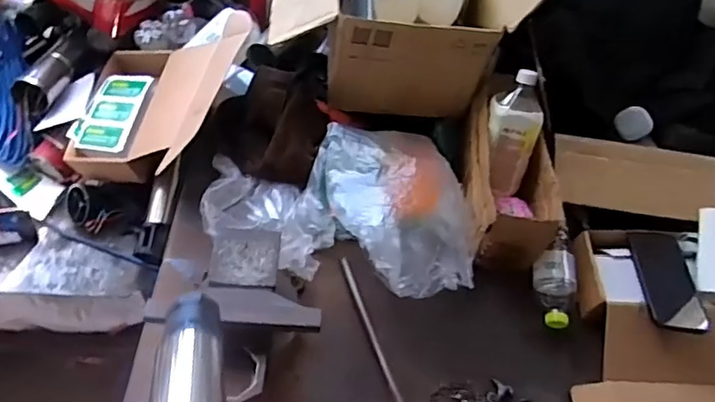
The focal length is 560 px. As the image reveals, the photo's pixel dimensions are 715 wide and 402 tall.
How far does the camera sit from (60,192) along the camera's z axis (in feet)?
3.486

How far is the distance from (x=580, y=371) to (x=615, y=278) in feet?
0.518

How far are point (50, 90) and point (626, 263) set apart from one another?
1.076m

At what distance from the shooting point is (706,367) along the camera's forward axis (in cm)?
87.7

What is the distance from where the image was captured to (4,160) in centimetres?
102.3

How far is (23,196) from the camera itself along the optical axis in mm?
1026

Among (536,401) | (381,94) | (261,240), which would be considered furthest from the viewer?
(381,94)

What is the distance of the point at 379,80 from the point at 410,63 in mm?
61

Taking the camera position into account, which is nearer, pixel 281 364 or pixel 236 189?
pixel 281 364

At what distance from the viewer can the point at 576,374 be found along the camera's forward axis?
0.872 meters

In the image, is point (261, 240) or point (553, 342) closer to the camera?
point (261, 240)

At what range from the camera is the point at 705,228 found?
928 millimetres

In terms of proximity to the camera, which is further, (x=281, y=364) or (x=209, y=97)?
(x=209, y=97)

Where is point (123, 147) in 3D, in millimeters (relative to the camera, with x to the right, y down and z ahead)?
(-422, -97, 972)

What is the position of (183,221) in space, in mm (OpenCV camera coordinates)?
(-294, 32, 924)

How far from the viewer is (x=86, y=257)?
3.247 feet

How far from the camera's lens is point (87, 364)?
1.450 metres

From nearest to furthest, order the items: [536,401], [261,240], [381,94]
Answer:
[261,240], [536,401], [381,94]

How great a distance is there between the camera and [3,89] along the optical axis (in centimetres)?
104.1

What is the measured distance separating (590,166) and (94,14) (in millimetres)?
1007

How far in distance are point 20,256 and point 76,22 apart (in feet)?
1.885

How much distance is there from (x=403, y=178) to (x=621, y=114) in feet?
1.418

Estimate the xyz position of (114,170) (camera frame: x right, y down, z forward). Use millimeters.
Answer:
(-437, -55, 969)
